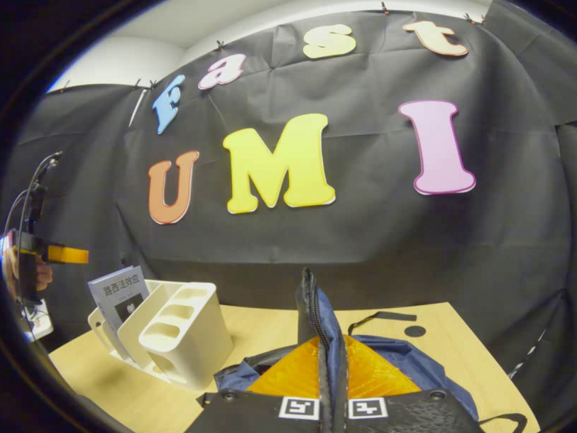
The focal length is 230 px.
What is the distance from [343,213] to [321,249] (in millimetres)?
127

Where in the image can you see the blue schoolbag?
(419, 367)

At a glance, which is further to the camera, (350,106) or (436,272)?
(350,106)

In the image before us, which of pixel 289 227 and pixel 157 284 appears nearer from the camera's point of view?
pixel 157 284

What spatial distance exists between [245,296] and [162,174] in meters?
0.693

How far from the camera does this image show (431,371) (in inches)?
9.46

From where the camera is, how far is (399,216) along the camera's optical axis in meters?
0.538

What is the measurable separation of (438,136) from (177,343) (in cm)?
75.3

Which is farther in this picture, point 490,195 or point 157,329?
point 490,195

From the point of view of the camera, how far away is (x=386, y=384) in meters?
0.066

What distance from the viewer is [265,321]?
63.7cm

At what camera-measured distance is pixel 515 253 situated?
402 mm

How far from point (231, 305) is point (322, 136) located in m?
0.712

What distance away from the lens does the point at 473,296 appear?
1.565ft

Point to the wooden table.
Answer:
[121,395]

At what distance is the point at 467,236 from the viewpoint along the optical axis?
18.78 inches

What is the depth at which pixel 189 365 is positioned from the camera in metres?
0.304

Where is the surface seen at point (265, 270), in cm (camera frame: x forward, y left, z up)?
(69.9, 7.5, -18.5)

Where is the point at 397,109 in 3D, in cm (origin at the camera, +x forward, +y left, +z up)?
(54.5, -28.0, 35.7)
